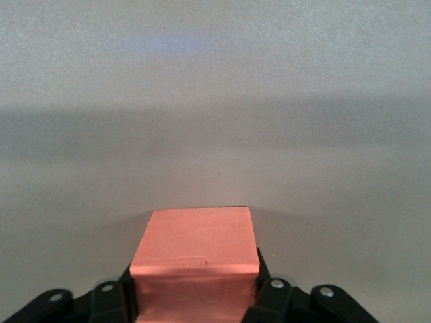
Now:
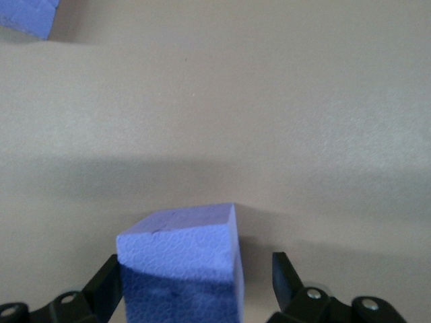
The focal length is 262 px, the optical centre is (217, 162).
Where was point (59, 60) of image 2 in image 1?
out of view
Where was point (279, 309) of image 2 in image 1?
on the gripper
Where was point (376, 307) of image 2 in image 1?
on the gripper
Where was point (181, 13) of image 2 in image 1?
out of view
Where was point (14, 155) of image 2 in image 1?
out of view
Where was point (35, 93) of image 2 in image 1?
out of view
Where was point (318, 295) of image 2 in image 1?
on the gripper
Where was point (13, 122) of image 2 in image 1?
out of view
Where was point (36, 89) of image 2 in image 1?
out of view
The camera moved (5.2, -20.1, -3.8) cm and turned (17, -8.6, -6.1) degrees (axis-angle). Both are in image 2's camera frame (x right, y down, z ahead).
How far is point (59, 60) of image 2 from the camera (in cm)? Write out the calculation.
Same point in image 1: out of view, so can't triangulate
Depth by eye ≈ 19.9 cm
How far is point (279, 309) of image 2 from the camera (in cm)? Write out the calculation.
Same point in image 1: it moves with the camera, so can't triangulate
Depth by eye ≈ 18.2 cm
